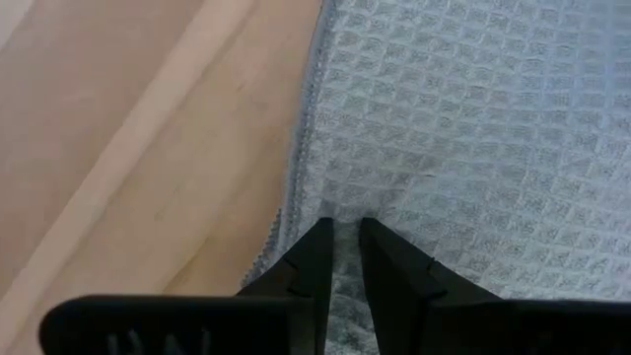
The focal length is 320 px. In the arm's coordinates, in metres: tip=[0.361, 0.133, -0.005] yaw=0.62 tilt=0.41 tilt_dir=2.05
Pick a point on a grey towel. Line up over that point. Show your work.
Grey towel: at (343, 235)
Spot straight below the gripper: (347, 236)
Gap right in the picture ~ -0.002 m
Gap up in the picture ~ 0.000 m
Picture right, in the arm's axes = (cos(yaw), sin(yaw)) = (cos(0.62), sin(0.62)) = (0.814, 0.581)
Picture up, in the arm's axes = (-sin(yaw), cos(yaw)) = (-0.581, 0.814)
Move = gap right * picture right + gap up * picture up = -0.002 * (0.814, 0.581) + 0.000 * (-0.581, 0.814) = (-0.002, -0.001) m
New position = tip + move = (0.361, 0.133) + (-0.002, -0.001) = (0.359, 0.132) m
Distance to move = sqrt((-0.002)**2 + (-0.001)**2) = 0.002 m
Lined up to begin with (within 0.02 m)? 0.002 < 0.02, so yes
